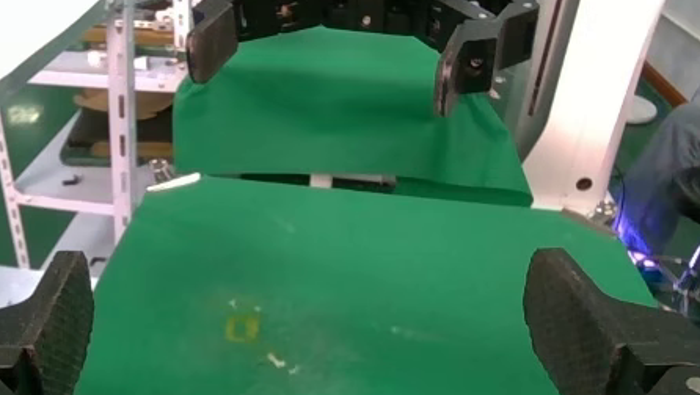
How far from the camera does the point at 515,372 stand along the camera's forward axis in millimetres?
668

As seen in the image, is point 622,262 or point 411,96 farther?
point 411,96

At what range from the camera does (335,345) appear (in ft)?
2.173

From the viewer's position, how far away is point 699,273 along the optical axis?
80.28 inches

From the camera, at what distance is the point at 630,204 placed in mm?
2209

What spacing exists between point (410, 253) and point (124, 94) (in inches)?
14.84

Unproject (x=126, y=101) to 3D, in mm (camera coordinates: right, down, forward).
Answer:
(-255, -110, 756)

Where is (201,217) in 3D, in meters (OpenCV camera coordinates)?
(-0.183, 0.024, 0.822)

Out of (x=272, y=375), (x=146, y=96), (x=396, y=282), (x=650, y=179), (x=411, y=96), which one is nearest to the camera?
(x=272, y=375)

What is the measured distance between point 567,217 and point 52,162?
137.3cm

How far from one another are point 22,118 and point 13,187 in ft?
4.022

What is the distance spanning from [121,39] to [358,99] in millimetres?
681

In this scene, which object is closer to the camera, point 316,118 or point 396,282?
point 396,282

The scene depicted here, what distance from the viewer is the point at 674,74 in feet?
12.376

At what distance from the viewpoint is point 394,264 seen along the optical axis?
79.6 centimetres

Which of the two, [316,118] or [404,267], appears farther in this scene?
[316,118]

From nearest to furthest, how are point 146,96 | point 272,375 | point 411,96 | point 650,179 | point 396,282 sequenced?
1. point 272,375
2. point 396,282
3. point 411,96
4. point 146,96
5. point 650,179

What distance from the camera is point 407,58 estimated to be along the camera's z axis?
1439 millimetres

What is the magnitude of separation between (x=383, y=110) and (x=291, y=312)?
0.729 meters

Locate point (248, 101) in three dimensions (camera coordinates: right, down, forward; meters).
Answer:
(-0.202, -0.189, 1.339)

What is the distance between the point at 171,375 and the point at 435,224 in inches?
16.20

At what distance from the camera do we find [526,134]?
6.534ft

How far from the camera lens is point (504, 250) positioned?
85.5 centimetres
